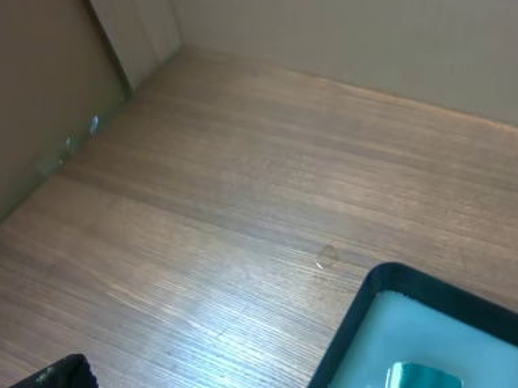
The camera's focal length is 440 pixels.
- gripper tip distance to the tray at [415, 321]: 31.9 cm
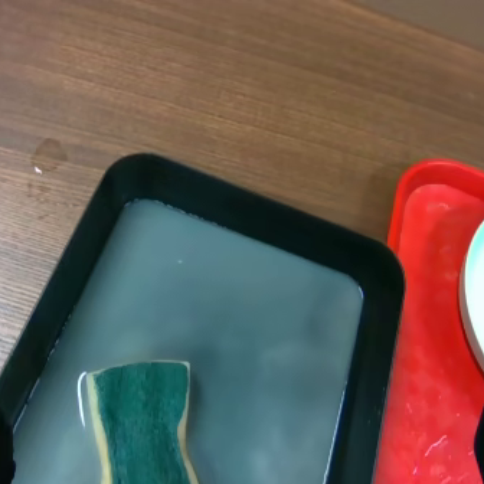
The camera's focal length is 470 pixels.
- gripper tip distance to the red tray at [427, 477]: 23.1 cm
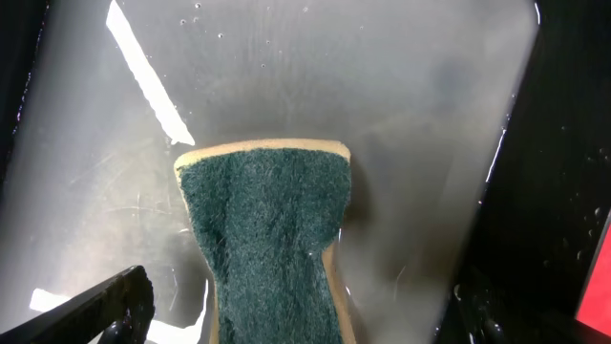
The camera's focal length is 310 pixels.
- gripper tip distance to the sponge at [265, 186]: 3.2 cm
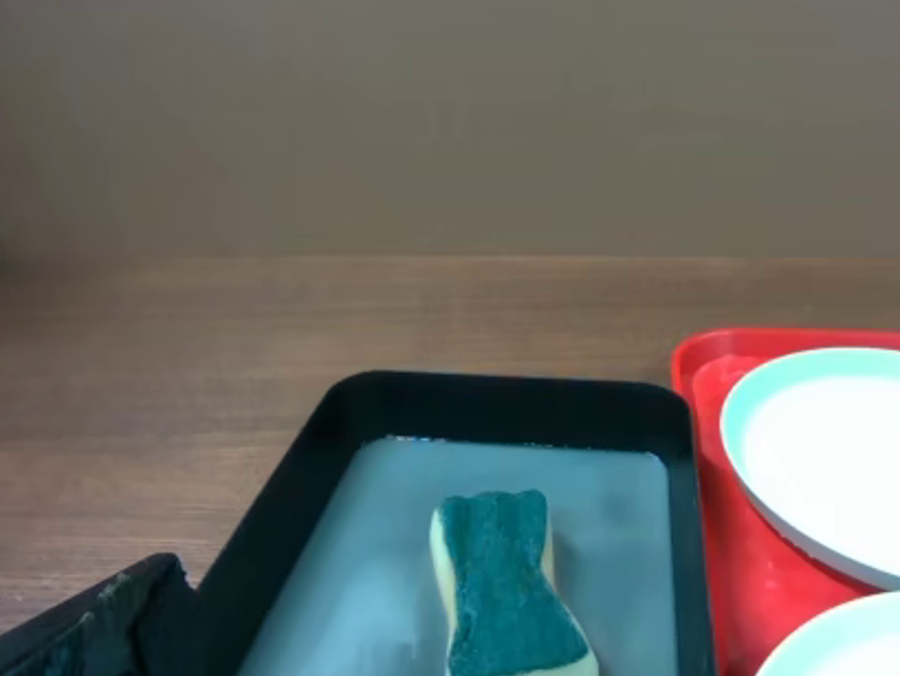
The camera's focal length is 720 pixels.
- gripper tip distance to the sponge at [520, 666]: 16.8 cm
